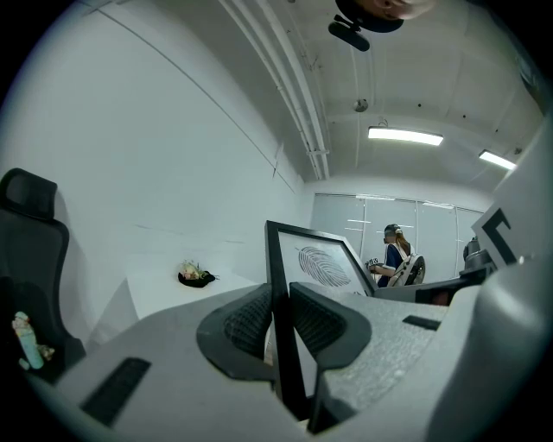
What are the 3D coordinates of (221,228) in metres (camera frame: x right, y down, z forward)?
(-0.503, 0.073, 1.119)

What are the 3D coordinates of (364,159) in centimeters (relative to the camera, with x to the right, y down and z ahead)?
(198.1, -140.0, 250.1)

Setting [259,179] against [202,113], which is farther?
[259,179]

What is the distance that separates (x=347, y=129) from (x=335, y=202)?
159.3 cm

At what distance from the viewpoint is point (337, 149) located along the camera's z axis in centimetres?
282.5

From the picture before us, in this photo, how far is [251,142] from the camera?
1307 mm

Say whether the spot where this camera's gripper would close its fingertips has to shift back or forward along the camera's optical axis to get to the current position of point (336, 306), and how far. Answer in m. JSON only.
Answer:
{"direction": "back", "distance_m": 0.047}

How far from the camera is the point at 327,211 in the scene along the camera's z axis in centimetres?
268.2

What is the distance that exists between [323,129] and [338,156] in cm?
117.0

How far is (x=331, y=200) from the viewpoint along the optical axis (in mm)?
2689

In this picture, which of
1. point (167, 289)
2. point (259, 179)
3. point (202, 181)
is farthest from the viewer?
point (259, 179)

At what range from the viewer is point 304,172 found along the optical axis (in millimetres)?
3011

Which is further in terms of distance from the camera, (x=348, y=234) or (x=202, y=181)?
(x=348, y=234)

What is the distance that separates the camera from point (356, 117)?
5.864 feet

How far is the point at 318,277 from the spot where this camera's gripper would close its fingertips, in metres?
0.048

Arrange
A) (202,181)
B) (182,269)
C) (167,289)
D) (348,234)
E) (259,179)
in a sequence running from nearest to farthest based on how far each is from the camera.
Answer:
(167,289)
(182,269)
(202,181)
(259,179)
(348,234)

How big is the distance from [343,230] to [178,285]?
2661 millimetres

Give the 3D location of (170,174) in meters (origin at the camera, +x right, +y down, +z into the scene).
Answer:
(-0.684, -0.293, 0.674)

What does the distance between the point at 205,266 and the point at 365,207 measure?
281.4 cm

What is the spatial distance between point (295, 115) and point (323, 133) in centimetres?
66.7

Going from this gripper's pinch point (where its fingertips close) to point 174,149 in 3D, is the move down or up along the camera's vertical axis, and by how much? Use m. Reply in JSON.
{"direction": "up", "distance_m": 0.514}

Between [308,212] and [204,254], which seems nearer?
[204,254]

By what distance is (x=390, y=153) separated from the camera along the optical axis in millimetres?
2242

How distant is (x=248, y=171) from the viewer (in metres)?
1.341

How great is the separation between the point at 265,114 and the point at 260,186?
0.998 m

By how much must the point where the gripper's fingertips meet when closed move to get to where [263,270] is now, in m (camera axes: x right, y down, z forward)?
(-0.206, 0.686, 1.722)

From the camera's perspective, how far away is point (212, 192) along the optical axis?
988 mm
